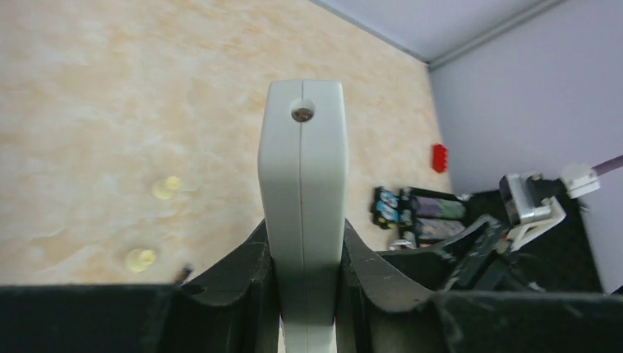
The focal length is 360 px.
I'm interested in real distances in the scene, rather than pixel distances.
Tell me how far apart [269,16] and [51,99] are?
1.203 feet

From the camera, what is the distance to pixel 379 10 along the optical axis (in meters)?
0.789

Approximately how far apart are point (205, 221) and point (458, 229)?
1.738 ft

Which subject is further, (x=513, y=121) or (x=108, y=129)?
(x=513, y=121)

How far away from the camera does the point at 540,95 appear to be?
0.791 meters

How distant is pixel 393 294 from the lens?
71 mm

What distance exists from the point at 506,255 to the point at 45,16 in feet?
1.617

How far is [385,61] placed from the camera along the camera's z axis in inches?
32.16

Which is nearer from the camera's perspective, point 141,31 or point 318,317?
point 318,317

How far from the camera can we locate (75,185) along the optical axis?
348 mm

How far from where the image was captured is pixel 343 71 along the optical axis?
2.282 ft

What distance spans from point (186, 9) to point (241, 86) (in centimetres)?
12.9

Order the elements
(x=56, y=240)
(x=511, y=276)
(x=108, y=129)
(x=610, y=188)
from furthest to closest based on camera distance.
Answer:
(x=610, y=188) > (x=108, y=129) > (x=56, y=240) > (x=511, y=276)

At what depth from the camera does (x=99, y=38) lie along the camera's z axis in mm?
402

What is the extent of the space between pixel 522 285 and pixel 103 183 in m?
0.398

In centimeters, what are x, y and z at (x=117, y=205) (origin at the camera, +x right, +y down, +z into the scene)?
(-20.5, 3.0, 36.8)

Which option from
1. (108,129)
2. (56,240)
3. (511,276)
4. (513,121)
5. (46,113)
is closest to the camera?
(511,276)

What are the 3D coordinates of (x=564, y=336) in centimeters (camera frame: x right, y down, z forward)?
(2.2, 1.4, 3.1)

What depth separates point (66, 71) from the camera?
371 millimetres

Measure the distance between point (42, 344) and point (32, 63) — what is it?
432 millimetres

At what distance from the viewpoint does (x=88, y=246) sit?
34.2cm

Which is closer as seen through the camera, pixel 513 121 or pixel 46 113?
pixel 46 113

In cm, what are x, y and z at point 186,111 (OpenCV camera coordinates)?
(-15.9, -8.3, 45.2)
